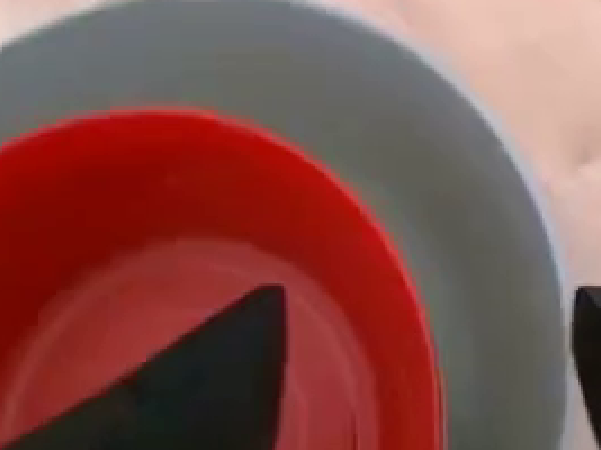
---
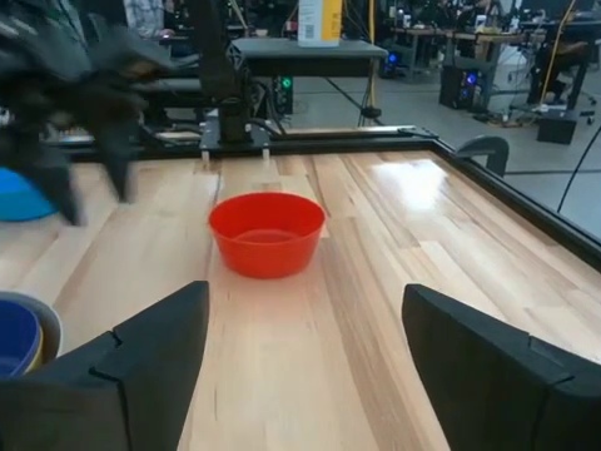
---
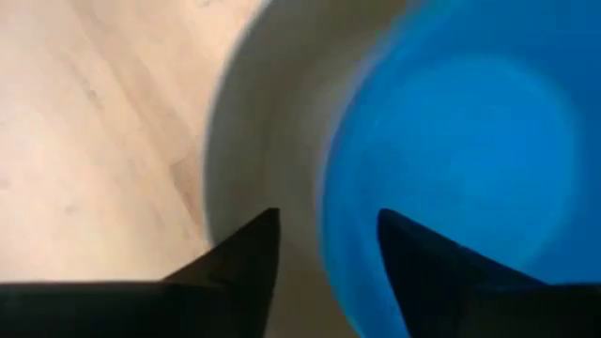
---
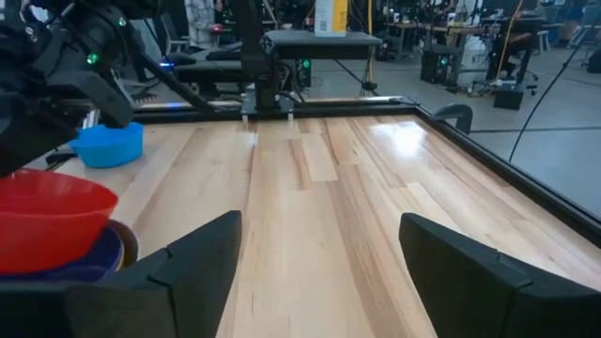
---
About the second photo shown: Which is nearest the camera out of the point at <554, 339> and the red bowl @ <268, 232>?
the point at <554, 339>
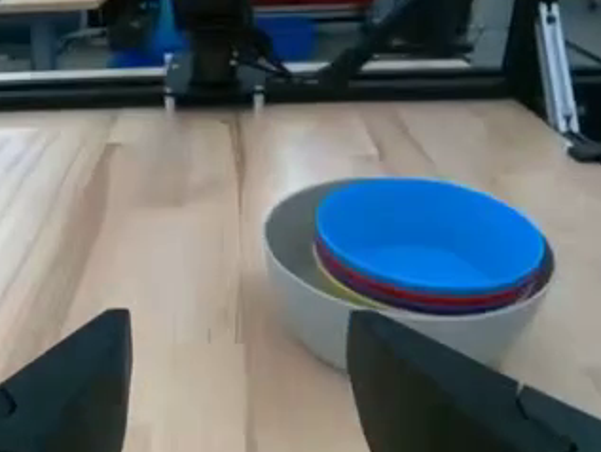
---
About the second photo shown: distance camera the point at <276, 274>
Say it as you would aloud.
sixteen inches
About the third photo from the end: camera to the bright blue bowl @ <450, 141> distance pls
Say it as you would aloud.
six inches
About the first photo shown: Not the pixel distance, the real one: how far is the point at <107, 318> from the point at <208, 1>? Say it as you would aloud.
three inches
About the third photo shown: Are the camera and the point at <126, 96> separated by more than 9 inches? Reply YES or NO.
NO
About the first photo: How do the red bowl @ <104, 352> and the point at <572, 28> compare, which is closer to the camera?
the red bowl @ <104, 352>
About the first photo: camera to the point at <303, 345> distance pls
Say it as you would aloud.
six inches
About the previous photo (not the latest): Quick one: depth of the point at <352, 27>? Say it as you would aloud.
forty-seven inches
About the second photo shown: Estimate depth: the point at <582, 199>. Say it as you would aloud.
one hundred two inches
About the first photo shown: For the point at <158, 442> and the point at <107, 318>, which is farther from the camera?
the point at <107, 318>
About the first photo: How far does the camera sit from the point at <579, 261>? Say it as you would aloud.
seven inches
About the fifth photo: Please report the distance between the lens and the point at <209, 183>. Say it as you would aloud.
twenty-three inches
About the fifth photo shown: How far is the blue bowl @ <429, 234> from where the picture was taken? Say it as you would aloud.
sixteen inches
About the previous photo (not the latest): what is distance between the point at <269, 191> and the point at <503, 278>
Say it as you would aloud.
fifteen inches
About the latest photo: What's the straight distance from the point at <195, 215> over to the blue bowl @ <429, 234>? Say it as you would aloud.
eight inches
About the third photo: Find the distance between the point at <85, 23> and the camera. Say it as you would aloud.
five inches
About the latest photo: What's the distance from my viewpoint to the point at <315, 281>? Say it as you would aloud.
fourteen inches
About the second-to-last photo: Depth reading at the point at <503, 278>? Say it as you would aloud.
two inches
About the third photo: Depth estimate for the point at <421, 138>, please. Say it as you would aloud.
five inches
